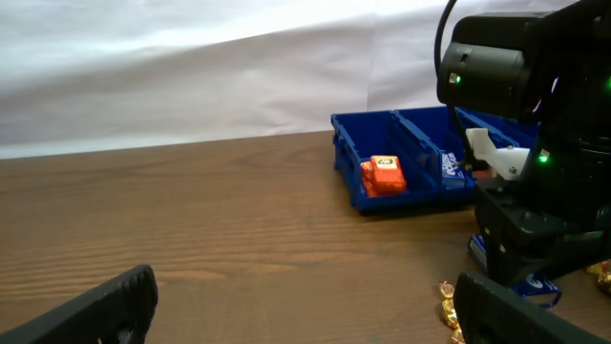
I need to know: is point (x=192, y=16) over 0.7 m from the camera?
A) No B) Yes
A
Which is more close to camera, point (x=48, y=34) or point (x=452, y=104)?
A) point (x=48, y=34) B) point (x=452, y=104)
B
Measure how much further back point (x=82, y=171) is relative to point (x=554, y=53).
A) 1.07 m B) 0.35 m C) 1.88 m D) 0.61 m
B
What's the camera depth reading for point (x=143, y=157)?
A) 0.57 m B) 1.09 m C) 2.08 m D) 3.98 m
A
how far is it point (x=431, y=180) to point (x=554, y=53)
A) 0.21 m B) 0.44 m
A
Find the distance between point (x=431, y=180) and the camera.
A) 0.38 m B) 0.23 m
A
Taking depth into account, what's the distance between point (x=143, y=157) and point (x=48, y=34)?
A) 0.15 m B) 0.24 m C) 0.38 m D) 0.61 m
B
